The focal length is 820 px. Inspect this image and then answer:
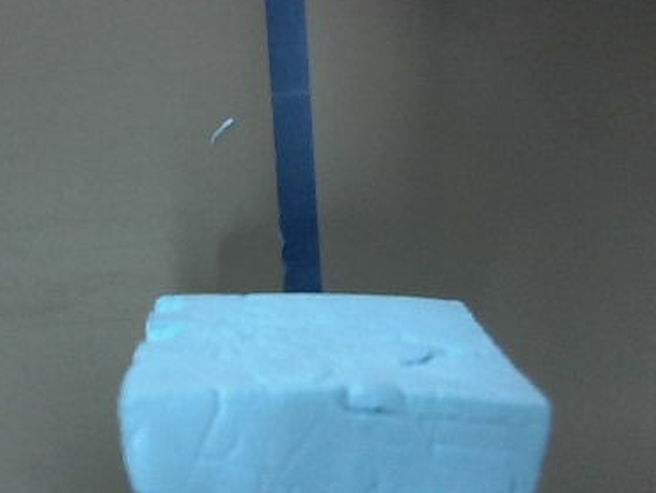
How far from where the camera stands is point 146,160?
206mm

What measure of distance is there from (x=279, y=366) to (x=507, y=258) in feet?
0.352

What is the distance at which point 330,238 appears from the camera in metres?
0.213

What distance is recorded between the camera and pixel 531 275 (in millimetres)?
219

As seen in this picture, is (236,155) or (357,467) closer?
(357,467)

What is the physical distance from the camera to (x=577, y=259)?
8.67 inches

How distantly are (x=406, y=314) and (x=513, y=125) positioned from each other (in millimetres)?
81

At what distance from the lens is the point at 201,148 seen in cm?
20.7

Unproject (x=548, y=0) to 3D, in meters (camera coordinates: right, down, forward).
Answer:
(0.055, -0.061, 0.211)

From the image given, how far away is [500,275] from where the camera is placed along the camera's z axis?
219 millimetres

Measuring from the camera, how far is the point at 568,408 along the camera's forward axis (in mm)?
225

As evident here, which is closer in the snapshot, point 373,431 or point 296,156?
point 373,431

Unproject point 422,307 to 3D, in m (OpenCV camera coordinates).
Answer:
(0.018, 0.012, 0.160)

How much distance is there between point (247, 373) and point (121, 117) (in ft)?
0.340

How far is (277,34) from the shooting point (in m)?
0.205

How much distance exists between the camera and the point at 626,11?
0.702 feet

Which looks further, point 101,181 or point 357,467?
point 101,181

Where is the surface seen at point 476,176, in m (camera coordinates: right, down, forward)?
(0.038, -0.018, 0.215)

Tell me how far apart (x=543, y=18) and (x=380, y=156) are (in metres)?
0.053

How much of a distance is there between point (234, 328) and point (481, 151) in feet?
0.325
